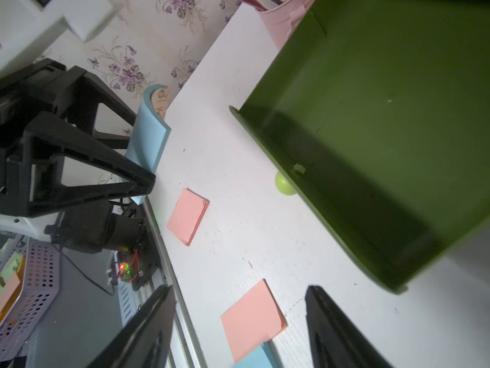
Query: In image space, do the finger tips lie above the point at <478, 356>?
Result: Yes.
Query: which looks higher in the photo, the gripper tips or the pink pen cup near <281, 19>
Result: In the photo, the pink pen cup near <281, 19> appears higher than the gripper tips.
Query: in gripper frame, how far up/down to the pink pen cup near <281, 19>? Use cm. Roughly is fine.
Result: Move the gripper 13 centimeters up.
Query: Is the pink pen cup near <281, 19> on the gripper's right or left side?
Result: Right!
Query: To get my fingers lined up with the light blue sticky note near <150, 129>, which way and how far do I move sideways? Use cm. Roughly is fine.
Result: Probably 6 centimeters to the left.
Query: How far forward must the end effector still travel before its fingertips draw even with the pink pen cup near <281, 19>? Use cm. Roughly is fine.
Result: It's 25 centimeters.
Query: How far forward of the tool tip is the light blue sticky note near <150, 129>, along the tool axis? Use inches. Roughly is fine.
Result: 4 inches.
